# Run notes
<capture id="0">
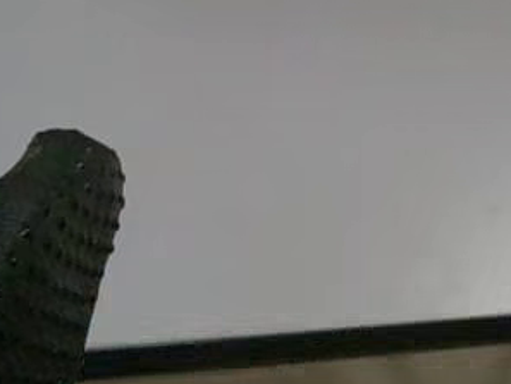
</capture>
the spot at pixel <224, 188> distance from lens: 275 millimetres
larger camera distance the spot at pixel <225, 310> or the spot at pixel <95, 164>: the spot at pixel <225, 310>
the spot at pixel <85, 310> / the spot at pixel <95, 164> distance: 19 millimetres
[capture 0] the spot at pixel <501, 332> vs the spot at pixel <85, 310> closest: the spot at pixel <85, 310>
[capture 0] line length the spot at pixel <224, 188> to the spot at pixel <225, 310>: 63 millimetres
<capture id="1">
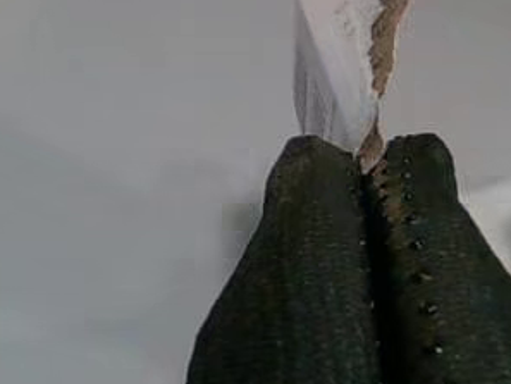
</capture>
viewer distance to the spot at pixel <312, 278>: 66 millimetres
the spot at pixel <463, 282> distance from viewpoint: 66 millimetres
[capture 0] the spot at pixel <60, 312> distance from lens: 83 millimetres
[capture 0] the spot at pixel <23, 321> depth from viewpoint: 73 millimetres
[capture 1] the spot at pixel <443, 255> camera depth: 69 millimetres
